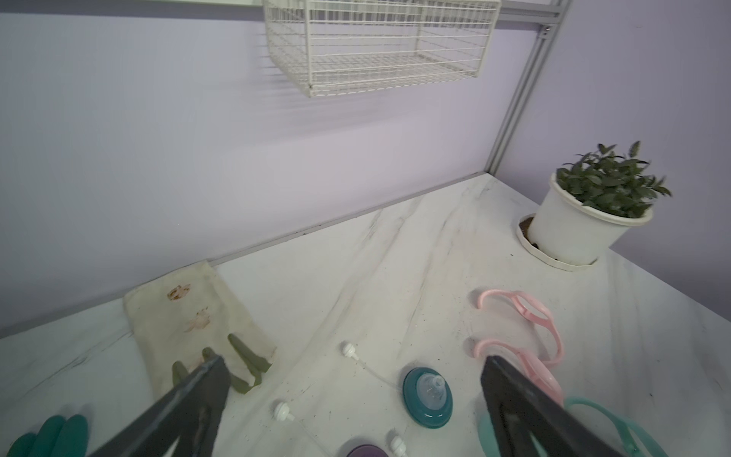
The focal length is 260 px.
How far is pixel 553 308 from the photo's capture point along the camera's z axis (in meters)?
0.48

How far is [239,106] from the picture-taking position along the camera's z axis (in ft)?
1.29

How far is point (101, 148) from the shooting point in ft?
1.11

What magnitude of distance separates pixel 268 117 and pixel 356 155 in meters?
0.20

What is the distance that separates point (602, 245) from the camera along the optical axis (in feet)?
1.64

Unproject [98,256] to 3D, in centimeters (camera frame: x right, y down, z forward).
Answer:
(-41.4, 4.7, 40.8)

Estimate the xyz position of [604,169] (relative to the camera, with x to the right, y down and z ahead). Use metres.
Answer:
(0.459, -0.096, 0.479)

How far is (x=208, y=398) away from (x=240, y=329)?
0.35 metres

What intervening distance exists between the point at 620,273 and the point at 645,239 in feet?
0.42

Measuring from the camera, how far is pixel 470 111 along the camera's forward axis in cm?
67.1

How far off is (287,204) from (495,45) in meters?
0.58

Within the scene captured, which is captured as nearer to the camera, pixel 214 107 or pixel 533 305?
pixel 214 107

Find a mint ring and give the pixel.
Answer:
[621,426]

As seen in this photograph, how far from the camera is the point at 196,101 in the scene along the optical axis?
0.36 meters

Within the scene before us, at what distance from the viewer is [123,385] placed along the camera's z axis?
1.112ft

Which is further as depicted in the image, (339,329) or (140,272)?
(140,272)

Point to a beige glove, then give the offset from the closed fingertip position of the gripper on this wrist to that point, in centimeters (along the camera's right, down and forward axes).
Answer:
(190, 316), offset (-26.4, 8.3, 30.7)

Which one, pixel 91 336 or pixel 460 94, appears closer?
pixel 91 336

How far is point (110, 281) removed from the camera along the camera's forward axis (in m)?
0.44
